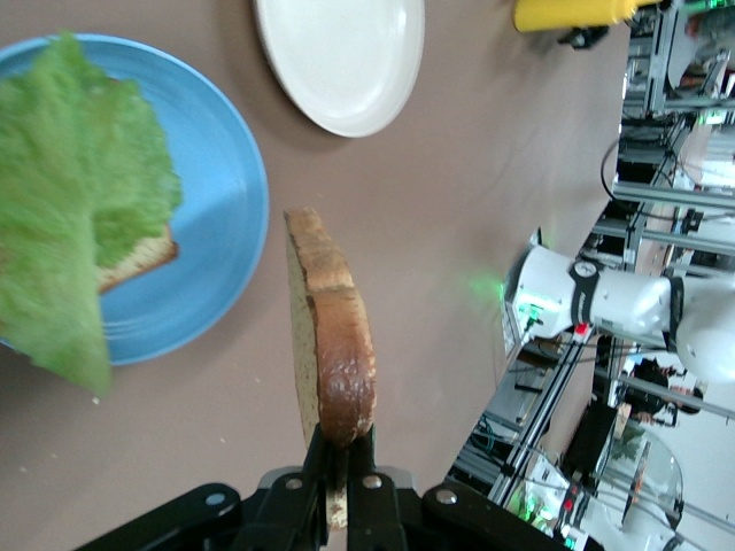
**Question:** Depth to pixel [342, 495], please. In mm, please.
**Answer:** It's about 146 mm away.

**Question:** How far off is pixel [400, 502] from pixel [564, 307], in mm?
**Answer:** My estimate is 845 mm.

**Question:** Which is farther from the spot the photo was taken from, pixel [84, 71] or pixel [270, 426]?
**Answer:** It's pixel [270, 426].

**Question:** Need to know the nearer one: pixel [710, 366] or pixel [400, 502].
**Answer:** The nearer one is pixel [400, 502].

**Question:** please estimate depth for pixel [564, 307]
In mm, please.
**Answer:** 873 mm from the camera.

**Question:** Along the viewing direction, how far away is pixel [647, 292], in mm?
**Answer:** It's roughly 805 mm from the lens.

